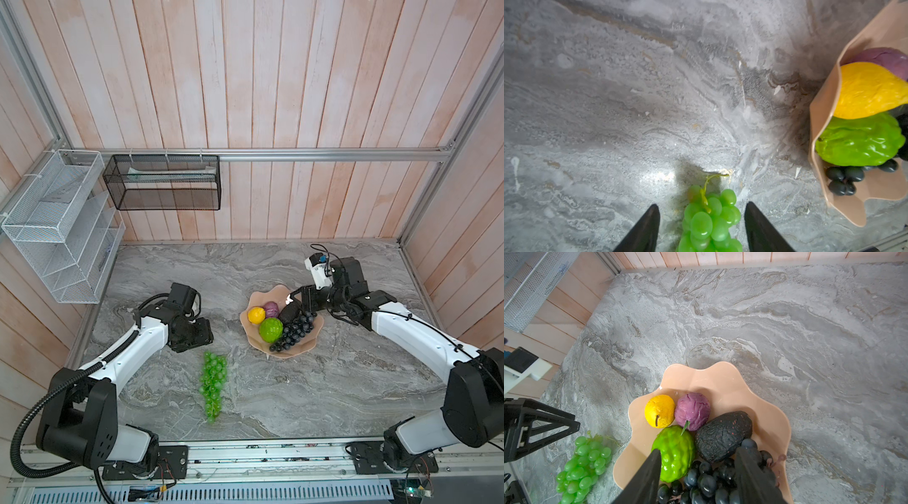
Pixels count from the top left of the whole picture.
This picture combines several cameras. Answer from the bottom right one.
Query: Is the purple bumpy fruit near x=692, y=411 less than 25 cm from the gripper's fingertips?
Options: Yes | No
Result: Yes
